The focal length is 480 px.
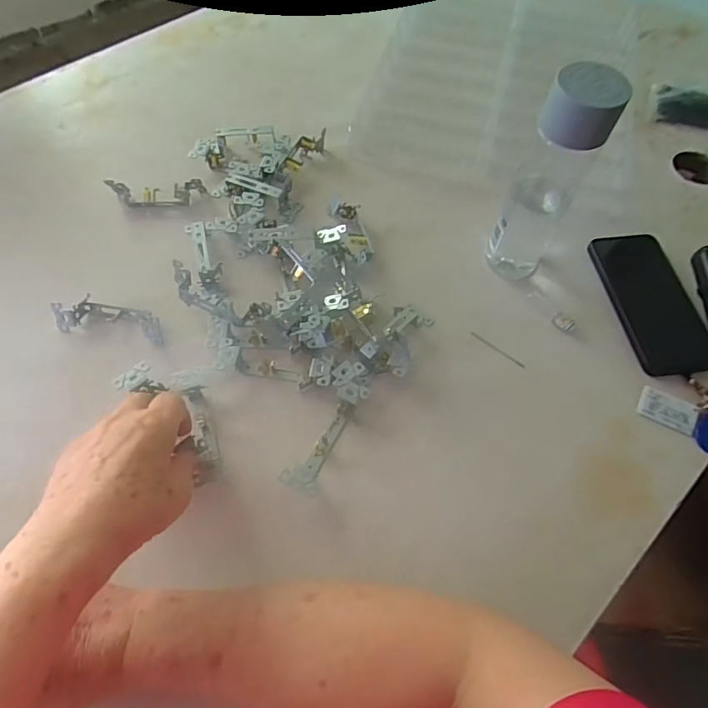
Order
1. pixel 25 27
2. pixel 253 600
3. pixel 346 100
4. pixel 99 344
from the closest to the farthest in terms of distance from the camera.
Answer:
pixel 253 600 < pixel 99 344 < pixel 346 100 < pixel 25 27

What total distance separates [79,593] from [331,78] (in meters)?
0.658

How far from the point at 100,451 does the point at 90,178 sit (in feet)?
1.378

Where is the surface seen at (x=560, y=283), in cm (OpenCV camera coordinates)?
(22.0, -7.5, 50.9)

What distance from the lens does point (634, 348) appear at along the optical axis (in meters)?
0.469

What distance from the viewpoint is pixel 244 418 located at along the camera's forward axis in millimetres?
429

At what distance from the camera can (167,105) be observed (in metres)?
0.635

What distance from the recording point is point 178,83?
0.654 meters

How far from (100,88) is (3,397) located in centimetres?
45.1

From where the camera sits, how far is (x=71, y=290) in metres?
0.502

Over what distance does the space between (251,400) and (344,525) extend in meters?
0.139

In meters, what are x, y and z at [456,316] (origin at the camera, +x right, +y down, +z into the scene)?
(0.104, -0.038, 0.486)

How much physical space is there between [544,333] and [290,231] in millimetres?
281

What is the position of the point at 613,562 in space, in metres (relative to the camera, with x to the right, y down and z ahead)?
(0.208, 0.167, 0.382)

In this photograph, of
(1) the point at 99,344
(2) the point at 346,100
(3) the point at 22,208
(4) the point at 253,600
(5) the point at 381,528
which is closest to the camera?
(4) the point at 253,600

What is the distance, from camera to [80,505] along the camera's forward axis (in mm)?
265

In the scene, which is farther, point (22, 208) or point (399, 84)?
point (399, 84)

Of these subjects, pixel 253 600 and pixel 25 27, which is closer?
pixel 253 600

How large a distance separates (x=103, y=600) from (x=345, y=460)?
20.1cm

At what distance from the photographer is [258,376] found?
45.0 centimetres

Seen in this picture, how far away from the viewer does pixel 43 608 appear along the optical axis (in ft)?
0.765

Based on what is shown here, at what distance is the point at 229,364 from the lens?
0.434 meters

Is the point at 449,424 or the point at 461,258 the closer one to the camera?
the point at 449,424
